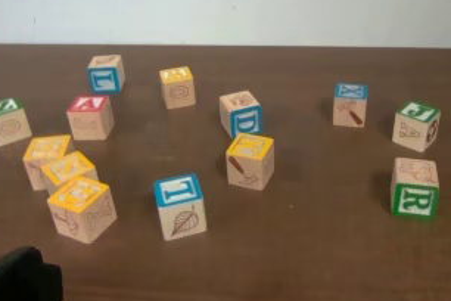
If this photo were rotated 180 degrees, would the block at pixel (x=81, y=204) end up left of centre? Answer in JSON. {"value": "no"}
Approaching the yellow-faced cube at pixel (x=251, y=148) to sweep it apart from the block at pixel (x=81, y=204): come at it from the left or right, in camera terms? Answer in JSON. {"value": "left"}
